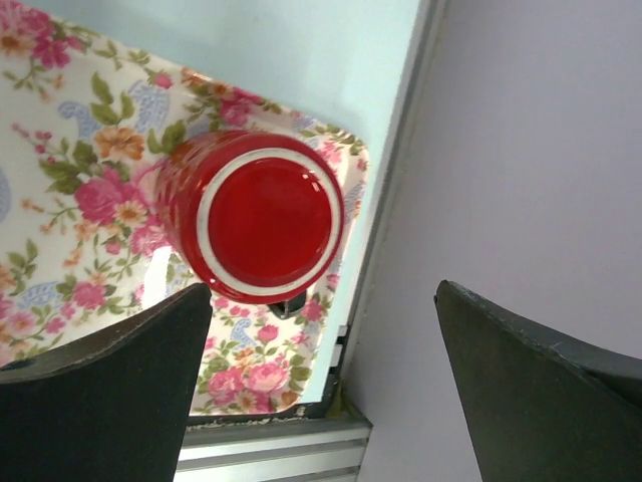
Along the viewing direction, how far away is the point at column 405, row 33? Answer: 28.5 cm
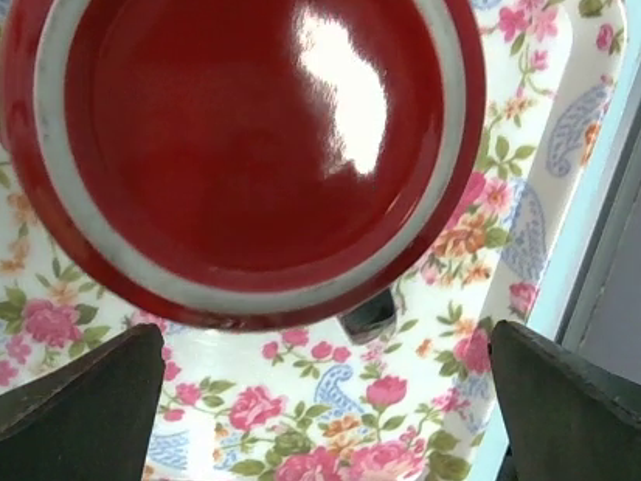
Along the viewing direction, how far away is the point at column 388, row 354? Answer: 22.2 cm
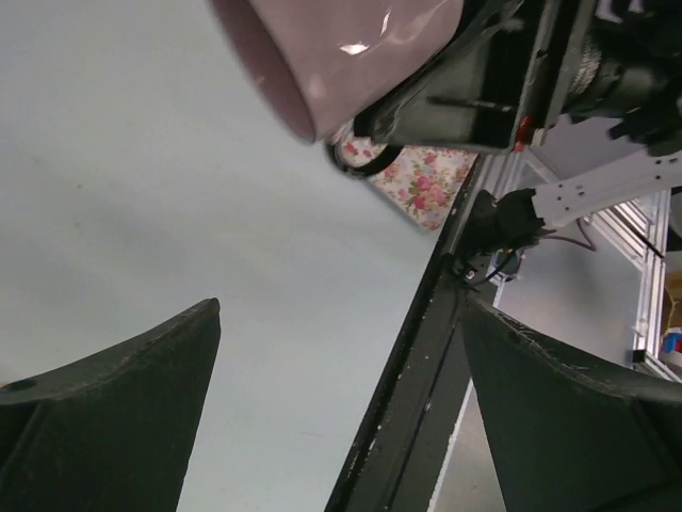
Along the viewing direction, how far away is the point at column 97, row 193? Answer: 48.6 cm
